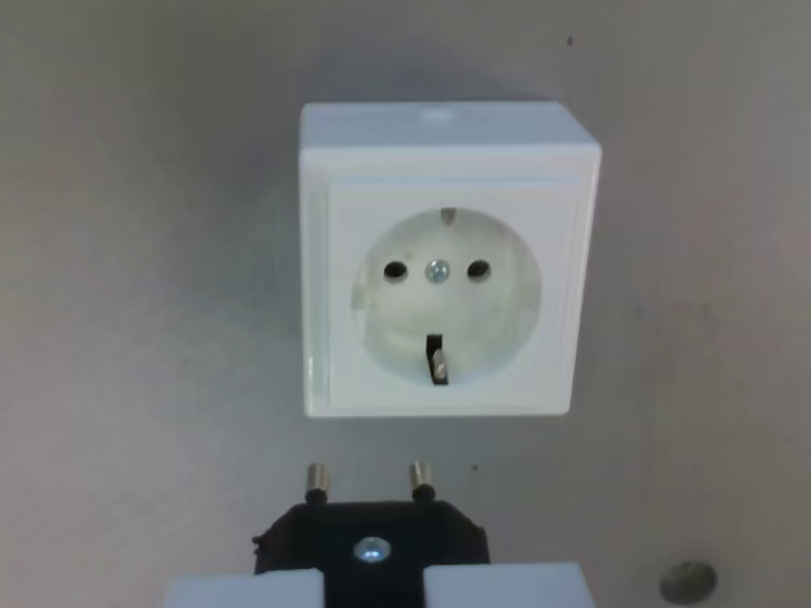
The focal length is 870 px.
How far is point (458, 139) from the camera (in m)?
0.18
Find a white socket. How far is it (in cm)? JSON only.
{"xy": [446, 213], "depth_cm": 18.2}
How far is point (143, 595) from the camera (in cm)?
27.9
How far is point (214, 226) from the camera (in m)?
0.23
